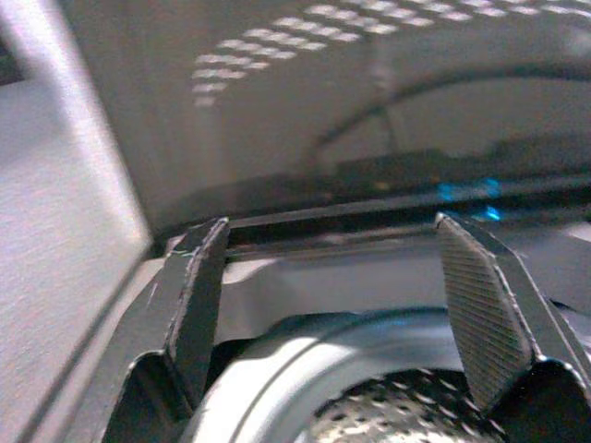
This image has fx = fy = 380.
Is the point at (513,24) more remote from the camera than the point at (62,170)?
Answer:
no
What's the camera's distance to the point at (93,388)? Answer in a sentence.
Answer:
The distance between the lens and the point at (93,388) is 6.1 cm.
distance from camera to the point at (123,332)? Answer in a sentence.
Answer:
From the lens, the point at (123,332) is about 6.8 cm away.
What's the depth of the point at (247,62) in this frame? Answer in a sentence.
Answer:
Seen from the camera, the point at (247,62) lies at a depth of 25.7 cm.
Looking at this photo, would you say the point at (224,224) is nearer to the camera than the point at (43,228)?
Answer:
yes
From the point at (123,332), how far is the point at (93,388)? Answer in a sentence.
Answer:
The actual distance between the point at (123,332) and the point at (93,388) is close to 1.0 cm.
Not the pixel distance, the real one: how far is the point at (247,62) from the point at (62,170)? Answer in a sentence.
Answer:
Measured in 3D, the distance from the point at (247,62) to the point at (62,170) is 26.2 cm.
